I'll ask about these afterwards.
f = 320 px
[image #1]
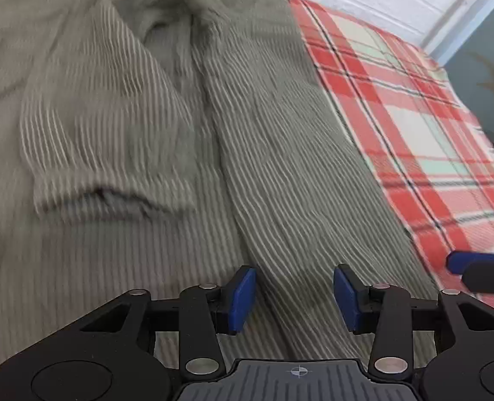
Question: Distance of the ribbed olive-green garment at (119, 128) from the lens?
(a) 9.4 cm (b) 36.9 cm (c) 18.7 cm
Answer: c

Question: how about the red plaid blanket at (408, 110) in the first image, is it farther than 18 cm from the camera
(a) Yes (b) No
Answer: a

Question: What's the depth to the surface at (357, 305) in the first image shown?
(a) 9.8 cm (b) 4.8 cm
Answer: a

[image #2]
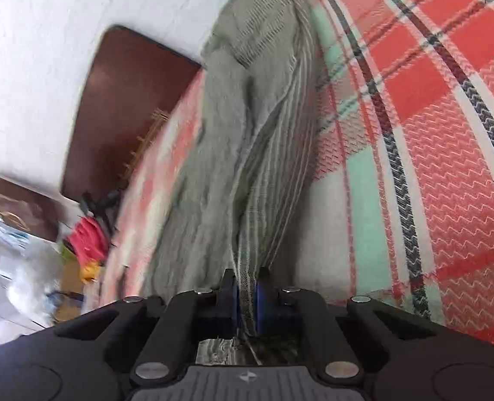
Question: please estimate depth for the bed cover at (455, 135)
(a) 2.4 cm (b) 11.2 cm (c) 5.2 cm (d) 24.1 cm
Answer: b

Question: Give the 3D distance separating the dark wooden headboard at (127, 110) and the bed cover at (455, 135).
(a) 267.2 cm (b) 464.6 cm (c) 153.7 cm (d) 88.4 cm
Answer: d

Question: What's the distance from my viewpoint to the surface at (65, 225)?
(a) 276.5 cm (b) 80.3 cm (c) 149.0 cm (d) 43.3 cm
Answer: c

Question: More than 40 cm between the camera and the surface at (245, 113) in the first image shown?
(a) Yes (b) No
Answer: b

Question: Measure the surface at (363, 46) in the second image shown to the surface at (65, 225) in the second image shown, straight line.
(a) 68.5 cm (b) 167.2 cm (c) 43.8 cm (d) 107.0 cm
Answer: b

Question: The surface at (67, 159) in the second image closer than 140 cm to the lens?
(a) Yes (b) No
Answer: a

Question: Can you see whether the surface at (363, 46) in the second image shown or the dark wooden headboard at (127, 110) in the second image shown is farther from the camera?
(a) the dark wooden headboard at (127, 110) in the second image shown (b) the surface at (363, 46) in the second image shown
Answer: a

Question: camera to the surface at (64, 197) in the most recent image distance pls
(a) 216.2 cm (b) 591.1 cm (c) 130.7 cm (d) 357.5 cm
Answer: c

